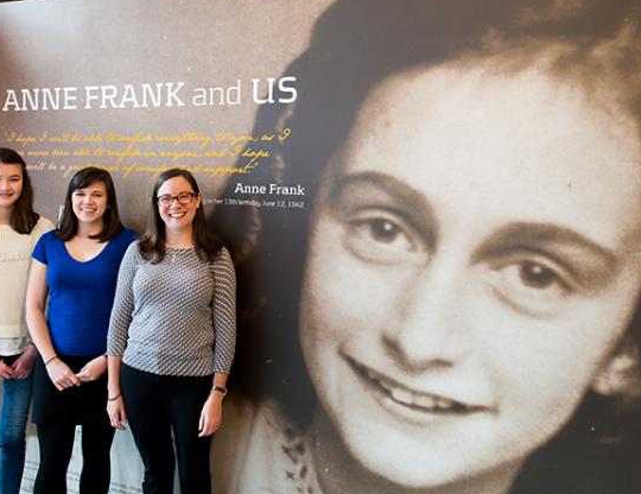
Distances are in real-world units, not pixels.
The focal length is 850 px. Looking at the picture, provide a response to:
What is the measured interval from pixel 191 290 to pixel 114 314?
0.28 metres

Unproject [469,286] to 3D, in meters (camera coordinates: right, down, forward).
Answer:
(0.44, 0.12, 2.53)

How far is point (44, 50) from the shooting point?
10.6 ft

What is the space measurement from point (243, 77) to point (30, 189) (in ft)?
2.78

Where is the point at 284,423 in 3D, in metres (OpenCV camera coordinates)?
(-0.12, 0.60, 2.91)

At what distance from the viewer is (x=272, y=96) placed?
9.18 ft

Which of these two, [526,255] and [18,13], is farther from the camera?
[18,13]

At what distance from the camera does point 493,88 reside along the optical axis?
8.03 feet

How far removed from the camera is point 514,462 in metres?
2.53

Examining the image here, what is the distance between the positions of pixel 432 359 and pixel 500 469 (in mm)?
379

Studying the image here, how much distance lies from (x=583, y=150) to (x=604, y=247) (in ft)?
0.89

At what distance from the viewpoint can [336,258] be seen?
2.74 meters

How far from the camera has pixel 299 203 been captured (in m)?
2.80

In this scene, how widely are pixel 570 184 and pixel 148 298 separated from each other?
4.29 feet

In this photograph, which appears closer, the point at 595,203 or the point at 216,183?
the point at 595,203

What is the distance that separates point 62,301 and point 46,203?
65 centimetres

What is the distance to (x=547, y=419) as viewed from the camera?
246 centimetres

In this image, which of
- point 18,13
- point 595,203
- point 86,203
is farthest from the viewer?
point 18,13

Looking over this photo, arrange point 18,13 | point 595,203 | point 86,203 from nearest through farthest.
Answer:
1. point 595,203
2. point 86,203
3. point 18,13

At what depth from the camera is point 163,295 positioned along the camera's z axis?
2.65 meters

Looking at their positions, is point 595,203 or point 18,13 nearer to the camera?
point 595,203

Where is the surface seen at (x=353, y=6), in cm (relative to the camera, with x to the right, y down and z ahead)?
(10, -74, 263)

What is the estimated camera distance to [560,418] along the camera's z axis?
245 centimetres
